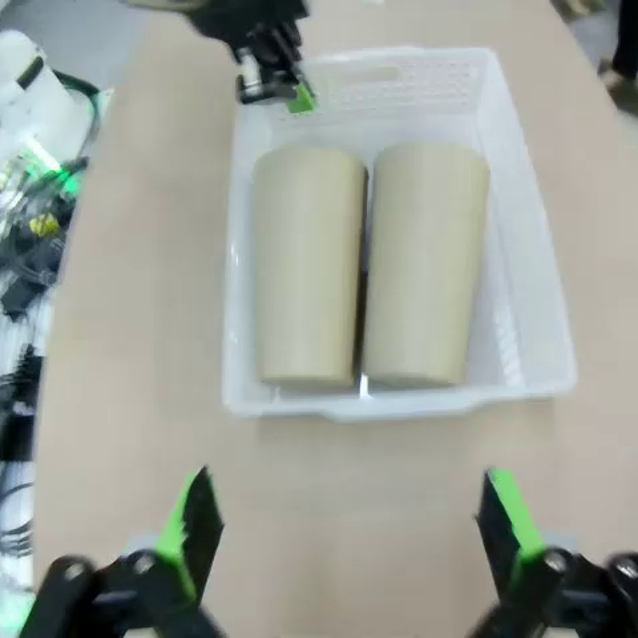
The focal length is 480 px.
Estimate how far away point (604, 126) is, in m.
0.413
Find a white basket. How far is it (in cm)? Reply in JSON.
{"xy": [384, 99], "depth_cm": 38.8}
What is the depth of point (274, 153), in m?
0.309
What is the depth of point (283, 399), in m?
0.346
